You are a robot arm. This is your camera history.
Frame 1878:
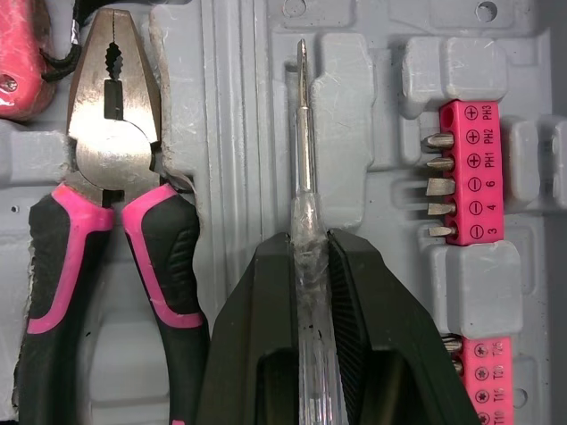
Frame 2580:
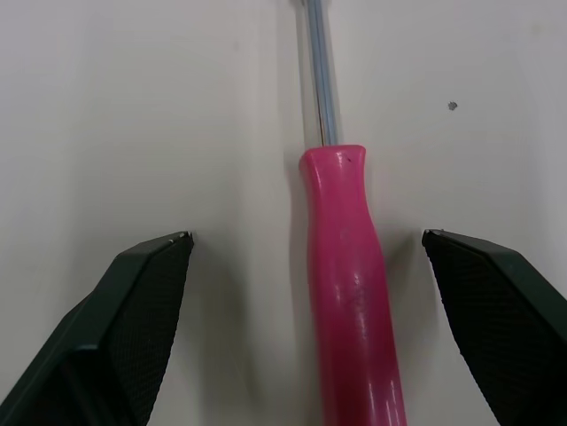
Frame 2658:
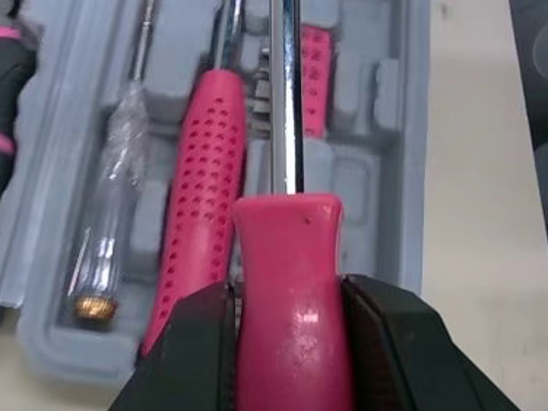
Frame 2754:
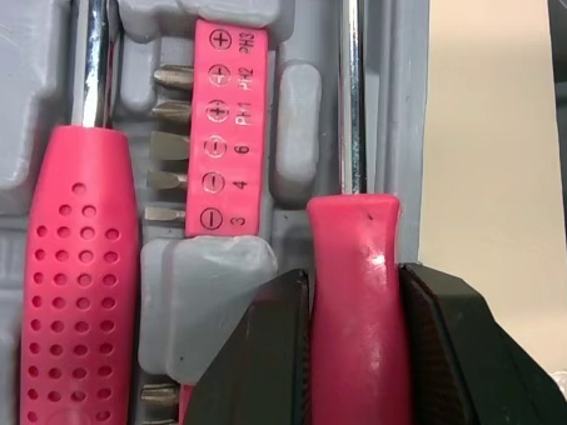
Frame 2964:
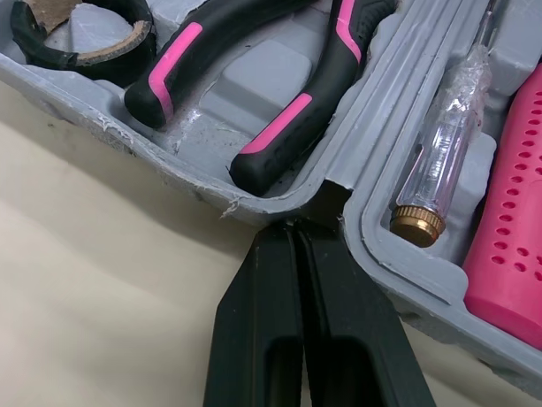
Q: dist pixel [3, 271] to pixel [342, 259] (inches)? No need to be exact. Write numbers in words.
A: Three inches.
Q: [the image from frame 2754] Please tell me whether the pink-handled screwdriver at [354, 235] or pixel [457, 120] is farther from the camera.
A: Pixel [457, 120].
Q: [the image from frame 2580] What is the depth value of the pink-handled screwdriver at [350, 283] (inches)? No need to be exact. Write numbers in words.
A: Three inches.
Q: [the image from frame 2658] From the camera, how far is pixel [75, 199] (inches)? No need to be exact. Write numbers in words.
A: Seven inches.
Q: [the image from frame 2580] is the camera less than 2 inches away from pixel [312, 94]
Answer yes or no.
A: No.
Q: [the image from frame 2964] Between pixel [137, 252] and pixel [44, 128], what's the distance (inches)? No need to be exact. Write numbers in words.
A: Two inches.
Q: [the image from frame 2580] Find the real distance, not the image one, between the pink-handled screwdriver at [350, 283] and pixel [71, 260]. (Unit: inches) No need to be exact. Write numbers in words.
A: Three inches.
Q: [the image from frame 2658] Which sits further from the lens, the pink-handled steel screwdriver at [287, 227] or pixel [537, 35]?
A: Pixel [537, 35].
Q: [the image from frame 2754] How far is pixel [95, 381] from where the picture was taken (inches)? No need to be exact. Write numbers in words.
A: Four inches.
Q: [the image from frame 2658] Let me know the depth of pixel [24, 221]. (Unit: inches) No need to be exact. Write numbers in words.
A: Seven inches.
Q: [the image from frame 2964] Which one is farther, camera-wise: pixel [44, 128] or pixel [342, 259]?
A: Pixel [44, 128].
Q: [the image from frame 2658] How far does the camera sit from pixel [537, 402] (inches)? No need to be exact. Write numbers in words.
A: Eight inches.
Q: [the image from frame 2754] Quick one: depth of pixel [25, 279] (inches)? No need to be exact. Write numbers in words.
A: Four inches.
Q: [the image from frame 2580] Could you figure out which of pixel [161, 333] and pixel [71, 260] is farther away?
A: Pixel [71, 260].
